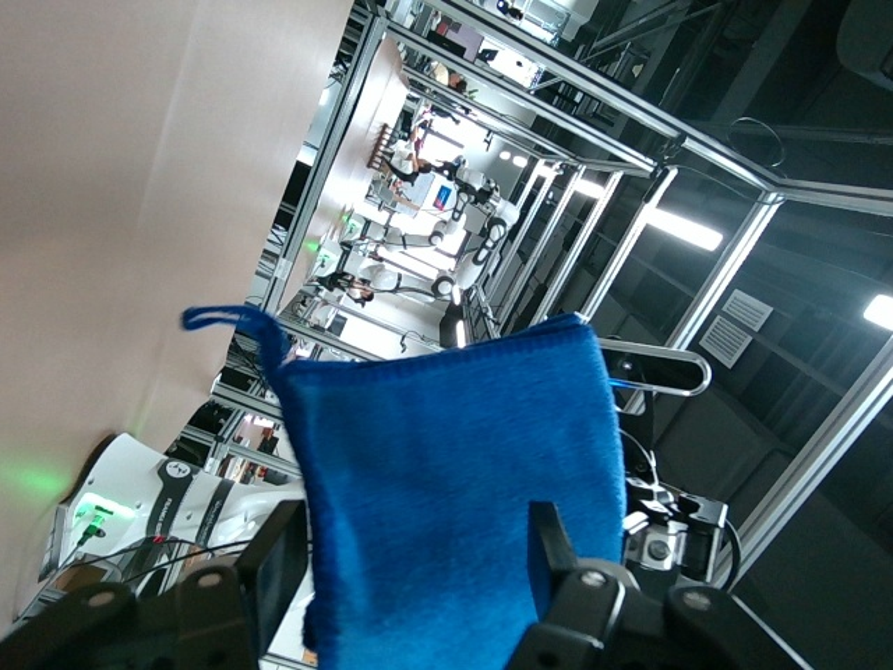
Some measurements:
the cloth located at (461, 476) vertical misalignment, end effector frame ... up by 2 centimetres
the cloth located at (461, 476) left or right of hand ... right
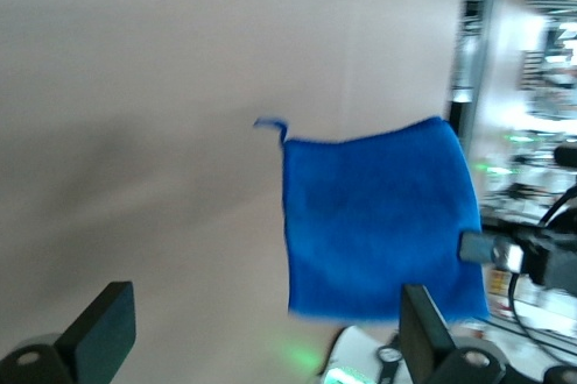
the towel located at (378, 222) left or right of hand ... right
